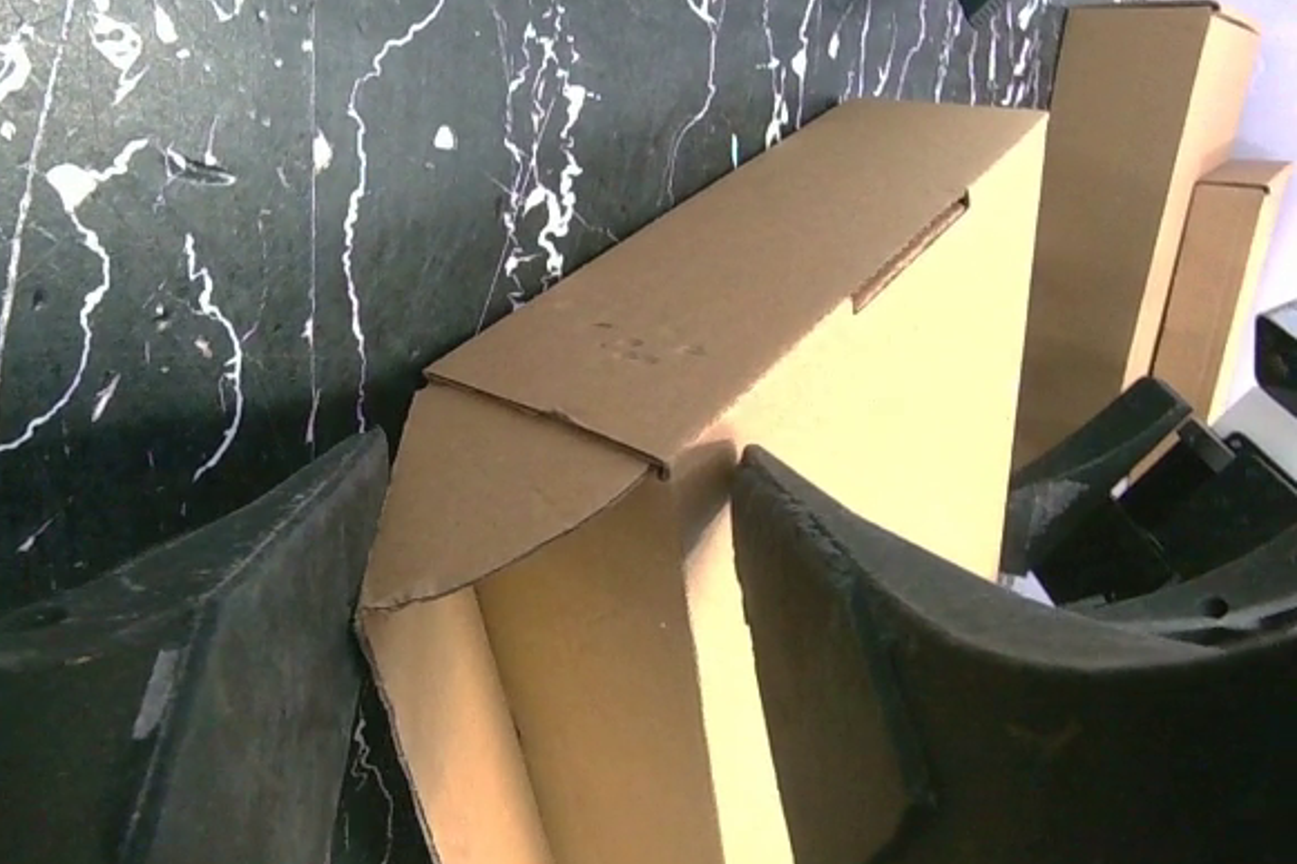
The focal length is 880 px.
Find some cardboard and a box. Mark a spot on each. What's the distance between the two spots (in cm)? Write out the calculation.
Cardboard: at (1240, 197), depth ≈ 44.8 cm
Box: at (822, 311), depth ≈ 16.6 cm
Offset in the image plane ≈ 31.0 cm
Depth offset = 44.8 − 16.6 = 28.2 cm
Distance = √(offset in the image plane² + depth offset²) = √(31.0² + 28.2²) = 41.9 cm
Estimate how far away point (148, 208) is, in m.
0.129
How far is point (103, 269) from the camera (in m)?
0.126
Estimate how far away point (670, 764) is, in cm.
16.9
